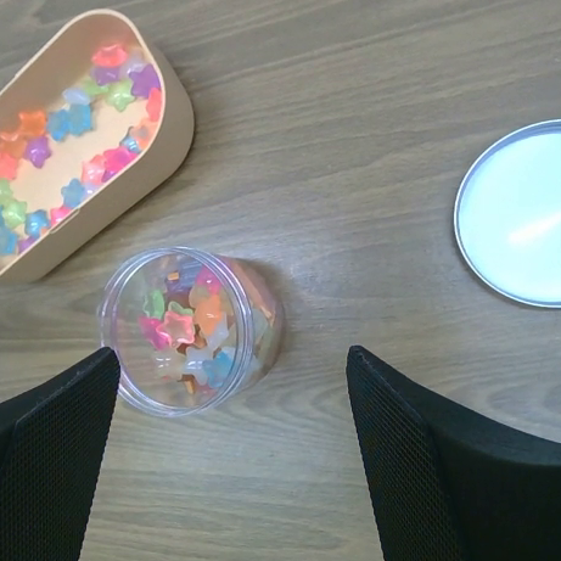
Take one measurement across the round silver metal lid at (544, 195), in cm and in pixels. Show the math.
True span ≈ 8.6 cm
Endpoints: (544, 122), (544, 306)
Span in the image = 306 - 122 = 184 px
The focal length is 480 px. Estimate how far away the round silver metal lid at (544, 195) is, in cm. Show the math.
Depth = focal length * true span / span in the image = 480 * 8.6 / 184 = 22.4 cm
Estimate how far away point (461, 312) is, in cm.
23.8
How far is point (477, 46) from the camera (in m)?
0.238
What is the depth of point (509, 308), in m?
0.230
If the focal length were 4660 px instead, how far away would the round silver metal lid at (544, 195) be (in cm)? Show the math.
Depth = focal length * true span / span in the image = 4660 * 8.6 / 184 = 217.8 cm
